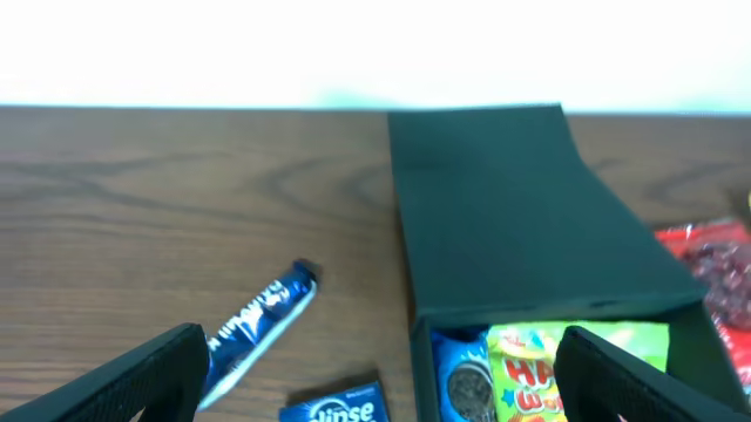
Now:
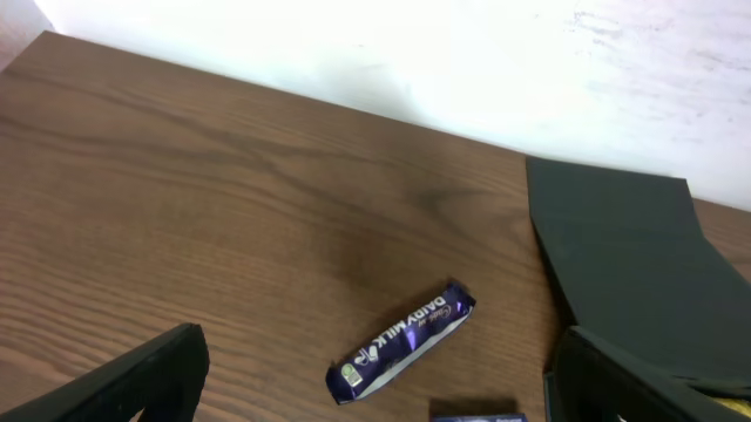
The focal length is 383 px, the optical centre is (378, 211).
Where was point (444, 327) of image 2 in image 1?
[288, 311]
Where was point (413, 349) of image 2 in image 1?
[256, 342]
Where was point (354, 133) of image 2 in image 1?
[187, 131]
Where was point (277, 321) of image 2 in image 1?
[113, 350]
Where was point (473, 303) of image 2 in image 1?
[316, 278]
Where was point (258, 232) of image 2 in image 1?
[86, 261]
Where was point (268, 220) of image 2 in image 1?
[96, 246]
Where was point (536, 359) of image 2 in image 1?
[398, 319]
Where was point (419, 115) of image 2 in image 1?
[258, 97]
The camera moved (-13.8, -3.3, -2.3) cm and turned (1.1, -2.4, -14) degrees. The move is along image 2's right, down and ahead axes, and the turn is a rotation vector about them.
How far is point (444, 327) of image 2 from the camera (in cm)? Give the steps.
In image 1: (288, 311)
Lens distortion: small
With the camera's turn undone = (288, 311) rotated by (-1.1, 2.4, 14) degrees = (282, 295)
Disparity in x = 282 − 444 = -162 px
Pixels from centre = 282 − 378 = -96 px
Depth = (focal length × move right − pixels from centre × move ahead) / disparity = (383 × (-13.8) − (-96) × (-2.3)) / (-162) = (-5285.4 − 220.8) / (-162) = -5506.2 / (-162) = 34.0 cm
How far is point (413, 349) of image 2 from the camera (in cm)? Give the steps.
In image 1: (256, 342)
Lens distortion: small
With the camera's turn undone = (256, 342) rotated by (-1.1, 2.4, 14) degrees = (244, 317)
Disparity in x = 244 − 413 = -169 px
Pixels from centre = 244 − 378 = -134 px
Depth = (focal length × move right − pixels from centre × move ahead) / disparity = (383 × (-13.8) − (-134) × (-2.3)) / (-169) = (-5285.4 − 308.2) / (-169) = -5593.6 / (-169) = 33.1 cm
